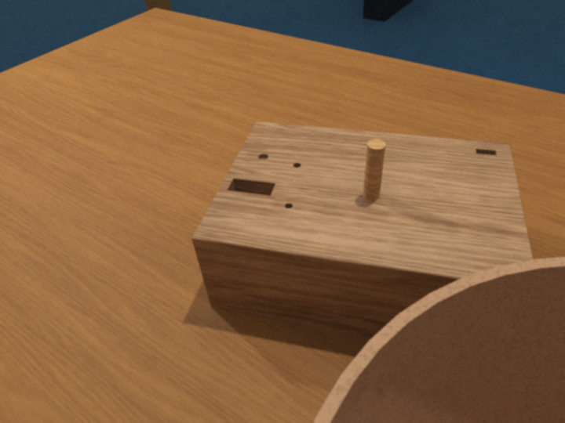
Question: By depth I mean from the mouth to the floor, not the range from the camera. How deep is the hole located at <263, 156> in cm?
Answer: 0.3cm

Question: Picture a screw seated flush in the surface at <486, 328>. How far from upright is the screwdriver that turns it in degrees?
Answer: 78 degrees

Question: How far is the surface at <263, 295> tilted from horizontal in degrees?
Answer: 90 degrees

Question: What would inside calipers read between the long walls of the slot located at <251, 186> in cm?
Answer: 1.2cm

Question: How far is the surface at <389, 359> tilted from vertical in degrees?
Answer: 6 degrees

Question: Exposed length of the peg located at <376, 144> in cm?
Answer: 3.7cm

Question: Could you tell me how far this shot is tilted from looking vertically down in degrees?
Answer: 47 degrees

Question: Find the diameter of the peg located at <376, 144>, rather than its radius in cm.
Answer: 1.0cm

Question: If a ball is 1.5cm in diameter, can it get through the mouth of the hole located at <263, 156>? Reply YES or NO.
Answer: NO

